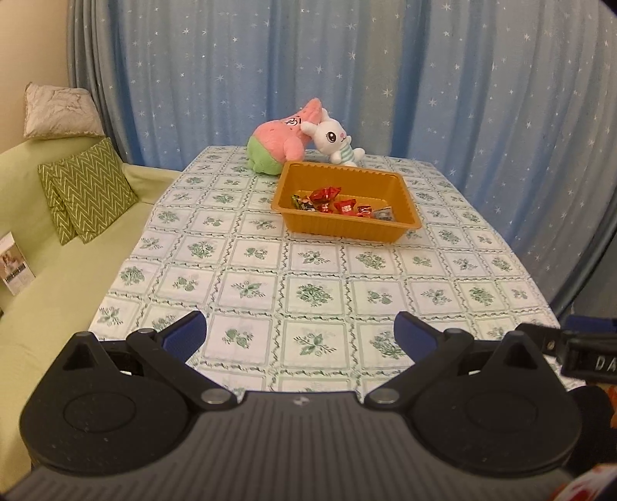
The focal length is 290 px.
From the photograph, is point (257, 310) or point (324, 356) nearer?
point (324, 356)

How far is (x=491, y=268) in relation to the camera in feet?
1.61

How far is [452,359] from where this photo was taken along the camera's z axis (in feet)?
0.24

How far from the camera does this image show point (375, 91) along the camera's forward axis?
2.672 feet

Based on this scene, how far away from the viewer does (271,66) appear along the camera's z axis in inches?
37.05

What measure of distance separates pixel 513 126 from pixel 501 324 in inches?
31.83

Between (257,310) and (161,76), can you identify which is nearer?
(257,310)

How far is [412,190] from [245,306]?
1.796 feet

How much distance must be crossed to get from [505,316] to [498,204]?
2.470 ft

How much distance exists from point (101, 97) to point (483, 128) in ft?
5.60

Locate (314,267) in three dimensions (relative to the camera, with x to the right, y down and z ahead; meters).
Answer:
(0.023, 0.038, 0.473)

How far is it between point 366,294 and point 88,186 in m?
1.18

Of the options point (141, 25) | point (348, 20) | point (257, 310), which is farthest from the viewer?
point (141, 25)

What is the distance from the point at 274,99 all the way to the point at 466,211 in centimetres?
80.2

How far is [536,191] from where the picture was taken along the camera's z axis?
2.920ft

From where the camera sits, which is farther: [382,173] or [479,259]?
[382,173]

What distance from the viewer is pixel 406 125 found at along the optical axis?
926mm

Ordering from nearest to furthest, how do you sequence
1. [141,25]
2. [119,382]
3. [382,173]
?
1. [119,382]
2. [382,173]
3. [141,25]

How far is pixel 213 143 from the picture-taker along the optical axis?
3.660 ft

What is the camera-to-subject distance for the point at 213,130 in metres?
1.08

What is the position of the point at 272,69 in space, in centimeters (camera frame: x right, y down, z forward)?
(-10.9, -66.4, 95.2)

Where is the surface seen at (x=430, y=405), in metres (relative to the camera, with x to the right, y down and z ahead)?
(0.029, 0.037, 0.053)

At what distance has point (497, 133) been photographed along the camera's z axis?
80.8 centimetres
